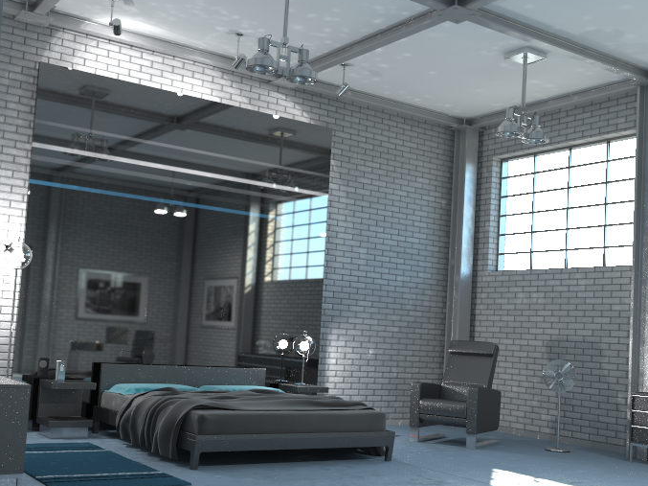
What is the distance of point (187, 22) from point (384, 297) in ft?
13.6

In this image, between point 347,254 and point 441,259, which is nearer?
point 347,254

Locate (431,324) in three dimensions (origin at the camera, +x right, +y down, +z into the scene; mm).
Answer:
(1391, 1056, 10964)

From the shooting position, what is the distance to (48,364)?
806 cm

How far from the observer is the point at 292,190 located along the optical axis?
9709mm

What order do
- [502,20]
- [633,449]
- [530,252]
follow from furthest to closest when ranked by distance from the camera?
1. [530,252]
2. [633,449]
3. [502,20]

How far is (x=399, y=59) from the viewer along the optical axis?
903 cm

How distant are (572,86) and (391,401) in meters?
4.31

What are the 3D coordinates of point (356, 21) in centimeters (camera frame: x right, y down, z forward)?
(31, -207, 802)

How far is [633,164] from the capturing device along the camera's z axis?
948 cm

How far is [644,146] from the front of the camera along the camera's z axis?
29.2ft

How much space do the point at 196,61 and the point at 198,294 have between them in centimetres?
253

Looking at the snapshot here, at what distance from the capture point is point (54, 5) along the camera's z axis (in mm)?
7773

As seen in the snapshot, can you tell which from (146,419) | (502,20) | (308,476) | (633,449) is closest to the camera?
(308,476)

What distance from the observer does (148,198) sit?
8729mm

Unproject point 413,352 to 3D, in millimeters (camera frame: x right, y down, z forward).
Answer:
(1135, 1391, 10765)

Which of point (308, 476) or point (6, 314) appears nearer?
point (308, 476)

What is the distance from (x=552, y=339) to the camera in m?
9.88

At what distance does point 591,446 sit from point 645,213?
262 cm

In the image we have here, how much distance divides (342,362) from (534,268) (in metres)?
2.67

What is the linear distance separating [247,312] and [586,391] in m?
3.88

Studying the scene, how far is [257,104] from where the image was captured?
9.69m
